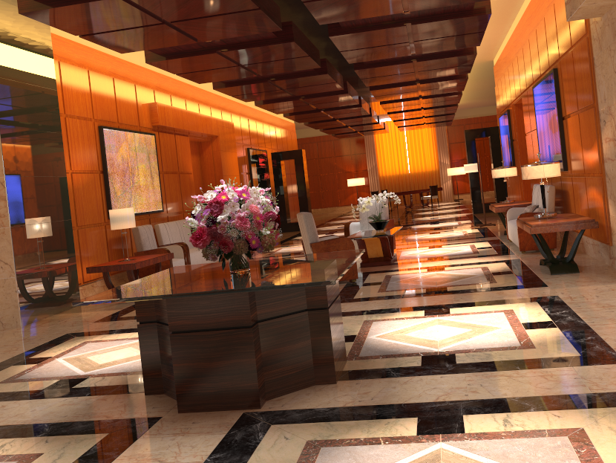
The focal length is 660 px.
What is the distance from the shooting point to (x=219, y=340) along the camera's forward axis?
4003 mm

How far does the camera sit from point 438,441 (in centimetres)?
319

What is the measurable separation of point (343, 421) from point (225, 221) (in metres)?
1.51

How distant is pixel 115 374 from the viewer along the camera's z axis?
521 cm

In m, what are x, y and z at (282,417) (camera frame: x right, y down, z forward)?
(-0.14, 1.05, 3.80)

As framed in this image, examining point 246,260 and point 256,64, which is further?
point 256,64

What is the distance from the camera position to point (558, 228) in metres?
7.15

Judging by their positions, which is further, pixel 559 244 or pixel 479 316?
pixel 559 244

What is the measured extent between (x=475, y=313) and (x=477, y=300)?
2.01 feet

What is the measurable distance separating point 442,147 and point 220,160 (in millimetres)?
17159

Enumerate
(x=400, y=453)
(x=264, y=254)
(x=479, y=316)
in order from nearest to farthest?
1. (x=400, y=453)
2. (x=479, y=316)
3. (x=264, y=254)

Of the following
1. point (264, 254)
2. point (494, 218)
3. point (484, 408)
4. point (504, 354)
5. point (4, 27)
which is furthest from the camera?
point (494, 218)

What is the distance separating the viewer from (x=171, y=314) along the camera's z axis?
4043 mm

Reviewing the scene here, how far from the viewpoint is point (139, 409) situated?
4.27 metres

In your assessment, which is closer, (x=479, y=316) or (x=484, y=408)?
(x=484, y=408)

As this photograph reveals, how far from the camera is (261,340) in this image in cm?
411

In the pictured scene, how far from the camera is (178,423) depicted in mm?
3899

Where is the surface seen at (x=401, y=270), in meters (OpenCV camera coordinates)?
(1.30, 0.54, 9.12)

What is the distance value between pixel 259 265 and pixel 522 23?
9081mm

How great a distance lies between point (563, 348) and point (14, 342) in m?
5.49

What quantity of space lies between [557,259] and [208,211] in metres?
5.00

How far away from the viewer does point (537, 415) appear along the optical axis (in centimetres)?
337

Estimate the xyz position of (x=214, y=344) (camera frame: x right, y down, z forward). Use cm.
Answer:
(-56, 67, 401)
